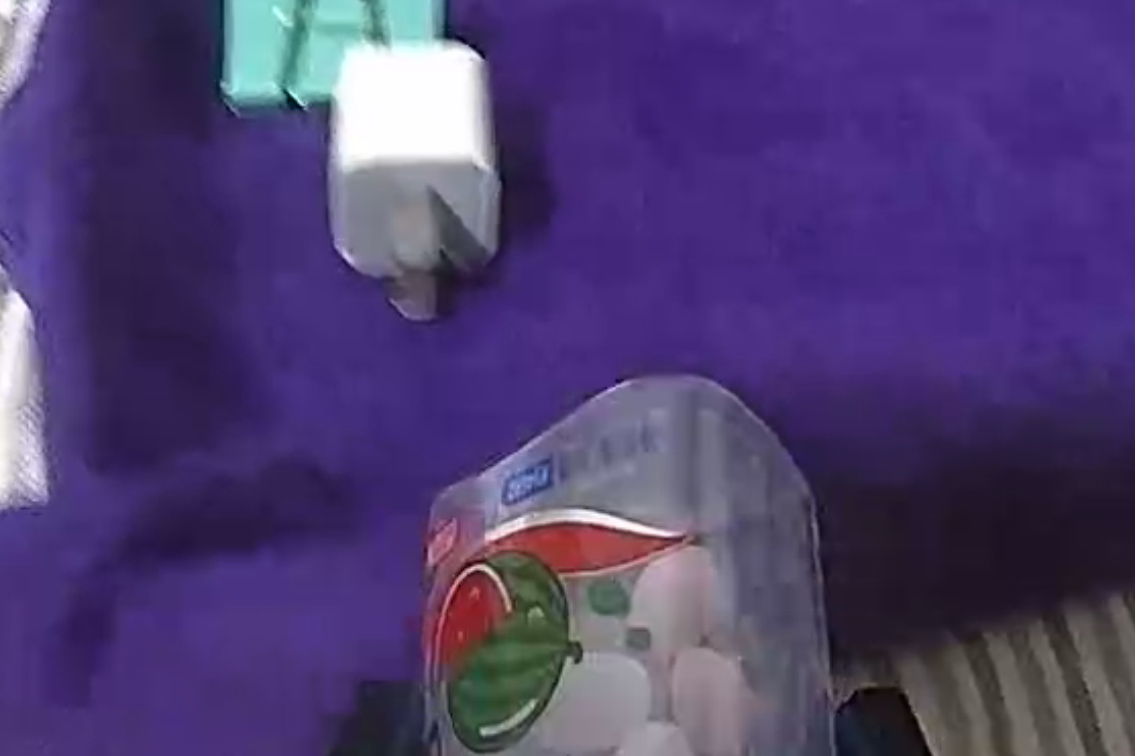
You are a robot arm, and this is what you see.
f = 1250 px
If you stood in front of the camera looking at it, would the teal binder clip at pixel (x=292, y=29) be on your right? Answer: yes
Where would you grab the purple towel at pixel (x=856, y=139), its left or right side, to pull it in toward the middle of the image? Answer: left
